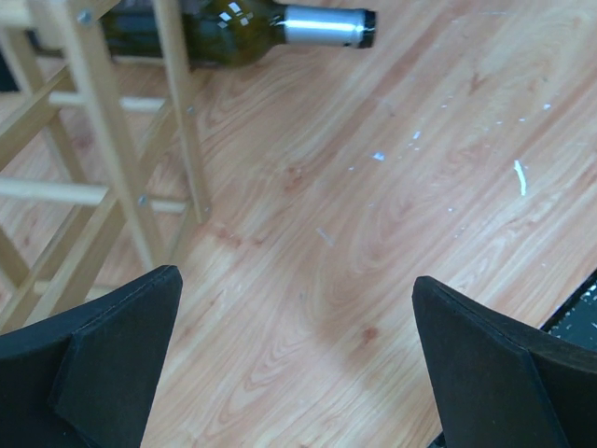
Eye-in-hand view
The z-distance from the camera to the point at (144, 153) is 26.3 cm.
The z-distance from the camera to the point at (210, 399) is 40.0 cm.
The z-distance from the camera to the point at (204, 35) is 30.3 cm.
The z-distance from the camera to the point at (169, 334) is 13.9 cm.
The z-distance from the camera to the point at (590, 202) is 37.9 cm.
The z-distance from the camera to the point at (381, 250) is 39.1 cm.
